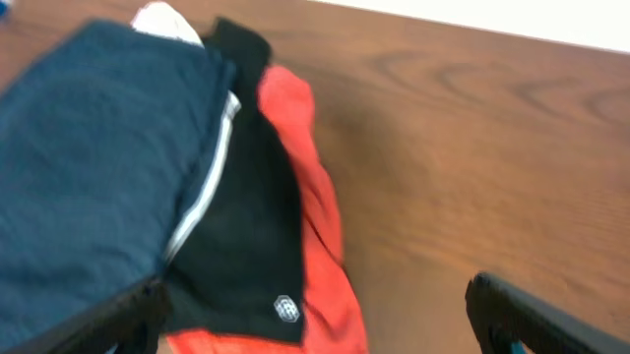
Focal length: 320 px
In this wrist-camera shot, is the navy fabric at 112,107 to the right or the left of the black cloth garment at 234,271?
a: left b: right

a

Tell me whether the black cloth garment at 234,271 needs to go down or up in the image to reach the navy fabric at 112,107.
a: down b: up

b

fingertips short of the navy fabric at 112,107 after moving the gripper 140 mm forward?
a: No b: Yes

b

